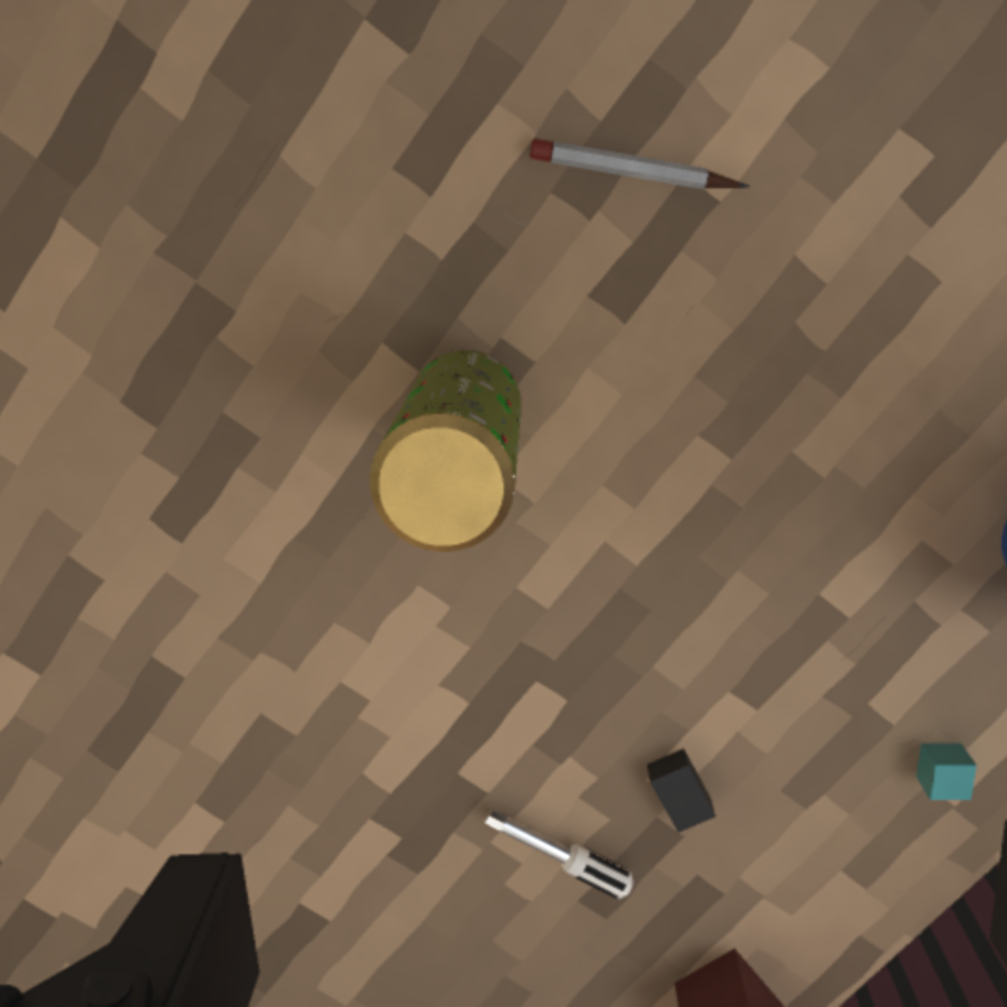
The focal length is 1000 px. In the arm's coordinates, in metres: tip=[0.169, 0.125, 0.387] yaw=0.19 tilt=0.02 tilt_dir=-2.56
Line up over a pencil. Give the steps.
Pencil: pixel (629, 165)
Going straight down, the gripper lands at: (565, 364)
Gap right in the image: about 0.031 m
Gap up in the image: about 0.090 m
Image right, in the arm's axes = (cos(yaw), sin(yaw)) = (cos(0.19), sin(0.19)) = (0.982, 0.189)
Image up, in the arm's axes = (-sin(yaw), cos(yaw)) = (-0.189, 0.982)
Move = gap right * image right + gap up * image up = 0.031 * (0.982, 0.189) + 0.090 * (-0.189, 0.982) = (0.013, 0.094) m
Target = tip + move = (0.169, 0.125) + (0.013, 0.094) = (0.182, 0.219) m
Distance to move = sqrt(0.013^2 + 0.094^2) = 0.095 m
Lined up to begin with (within 0.02 m)? 0.095 >= 0.02, so no
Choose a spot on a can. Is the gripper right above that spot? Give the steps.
Can: pixel (450, 454)
Going straight down, the gripper lands at: (565, 364)
Gap right in the image: about -0.044 m
Gap up in the image: about -0.005 m
Image right, in the arm's axes = (cos(yaw), sin(yaw)) = (cos(0.19), sin(0.19)) = (0.982, 0.189)
Image up, in the arm's axes = (-sin(yaw), cos(yaw)) = (-0.189, 0.982)
Move = gap right * image right + gap up * image up = -0.044 * (0.982, 0.189) + (-0.005) * (-0.189, 0.982) = (-0.042, -0.013) m
Target = tip + move = (0.169, 0.125) + (-0.042, -0.013) = (0.127, 0.112) m
Distance to move = sqrt((-0.042)^2 + (-0.013)^2) = 0.044 m
Lined up (within 0.02 m)? 0.044 >= 0.02, so no
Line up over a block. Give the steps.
Block: pixel (681, 789)
Going straight down, the gripper lands at: (565, 364)
Gap right in the image: about 0.057 m
Gap up in the image: about -0.231 m
Image right, in the arm's axes = (cos(yaw), sin(yaw)) = (cos(0.19), sin(0.19)) = (0.982, 0.189)
Image up, in the arm's axes = (-sin(yaw), cos(yaw)) = (-0.189, 0.982)
Move = gap right * image right + gap up * image up = 0.057 * (0.982, 0.189) + (-0.231) * (-0.189, 0.982) = (0.100, -0.216) m
Target = tip + move = (0.169, 0.125) + (0.100, -0.216) = (0.269, -0.091) m
Distance to move = sqrt(0.100^2 + (-0.216)^2) = 0.238 m
Lined up to begin with (within 0.02 m)? 0.238 >= 0.02, so no
